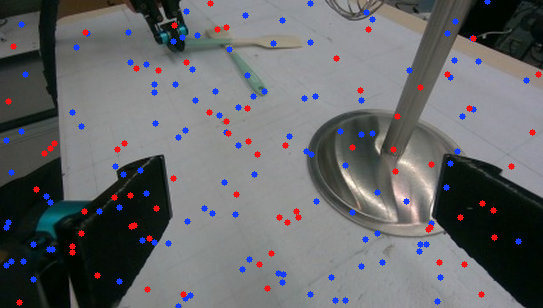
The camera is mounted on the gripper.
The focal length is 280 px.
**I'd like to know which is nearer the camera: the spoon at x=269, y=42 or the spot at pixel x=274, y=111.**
spot at pixel x=274, y=111

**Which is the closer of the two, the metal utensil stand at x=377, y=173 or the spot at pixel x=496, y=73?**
metal utensil stand at x=377, y=173

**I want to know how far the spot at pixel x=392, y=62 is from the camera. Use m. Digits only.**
0.375

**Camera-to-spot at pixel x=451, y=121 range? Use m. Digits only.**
0.293

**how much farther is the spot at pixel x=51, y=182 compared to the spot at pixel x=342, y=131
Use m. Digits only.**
0.123

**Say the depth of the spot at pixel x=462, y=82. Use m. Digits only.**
0.338

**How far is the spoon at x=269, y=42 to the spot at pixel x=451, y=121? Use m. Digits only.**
0.269

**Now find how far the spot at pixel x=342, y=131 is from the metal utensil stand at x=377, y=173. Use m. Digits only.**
0.060

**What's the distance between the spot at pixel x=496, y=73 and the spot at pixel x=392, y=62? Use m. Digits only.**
0.125

